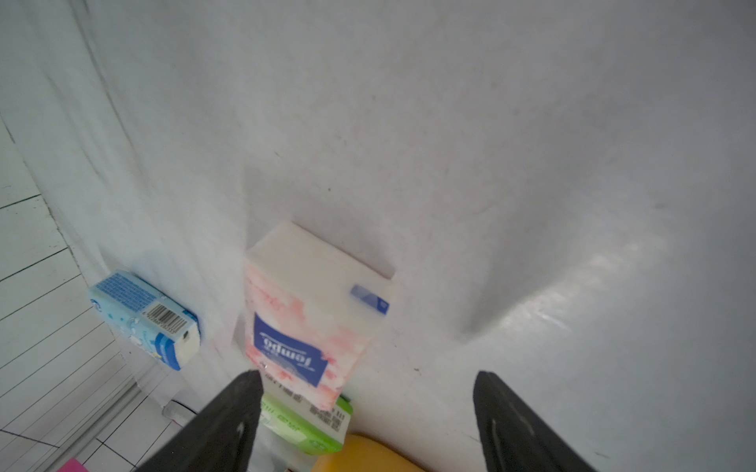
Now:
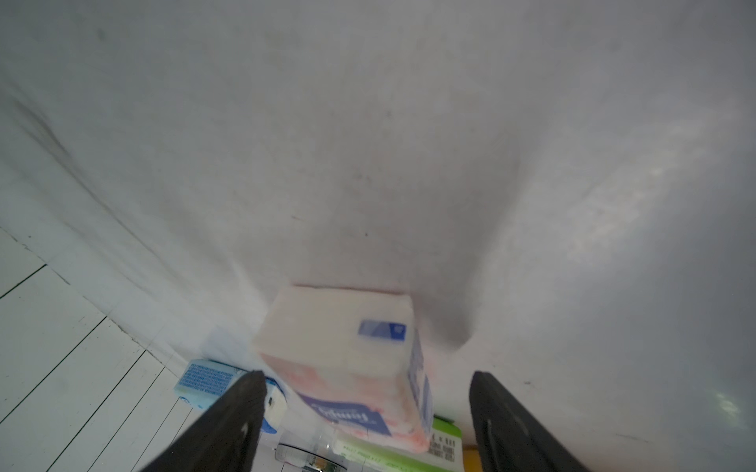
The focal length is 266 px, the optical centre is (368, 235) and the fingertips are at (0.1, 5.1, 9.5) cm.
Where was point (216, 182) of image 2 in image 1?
[222, 97]
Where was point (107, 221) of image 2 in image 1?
[96, 91]
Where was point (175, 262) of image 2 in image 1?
[149, 159]
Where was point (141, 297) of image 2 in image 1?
[94, 185]
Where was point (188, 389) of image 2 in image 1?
[104, 295]
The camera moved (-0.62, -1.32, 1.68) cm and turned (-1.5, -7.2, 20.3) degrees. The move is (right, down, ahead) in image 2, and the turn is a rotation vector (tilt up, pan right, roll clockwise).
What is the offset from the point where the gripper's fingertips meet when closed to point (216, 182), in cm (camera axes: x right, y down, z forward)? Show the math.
Same point in image 1: (222, 97)
Lens distortion: small, but non-square pixels can throw off triangulation
Depth ≈ 7.7 cm
Right of the camera = (x - centre x) × depth / focal length = (216 - 368) × 7.7 / 266 = -4.4 cm
Down from the camera = (y - centre y) × depth / focal length = (182 - 235) × 7.7 / 266 = -1.5 cm
From the fingertips = (right, down, depth) - fingertips = (-4.4, -1.5, 7.7) - (0.1, 5.1, 9.5) = (-4.5, -6.6, -1.8) cm
Between the fingers? no
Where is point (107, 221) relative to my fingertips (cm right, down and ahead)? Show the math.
Same point in image 1: (96, 91)
Lens distortion: small, but non-square pixels can throw off triangulation
Depth ≈ 10.9 cm
Right of the camera = (x - centre x) × depth / focal length = (107 - 368) × 10.9 / 266 = -10.7 cm
Down from the camera = (y - centre y) × depth / focal length = (221 - 235) × 10.9 / 266 = -0.6 cm
From the fingertips = (right, down, depth) - fingertips = (-10.7, -0.6, 10.9) - (0.1, 5.1, 9.5) = (-10.8, -5.7, 1.4) cm
Between the fingers? no
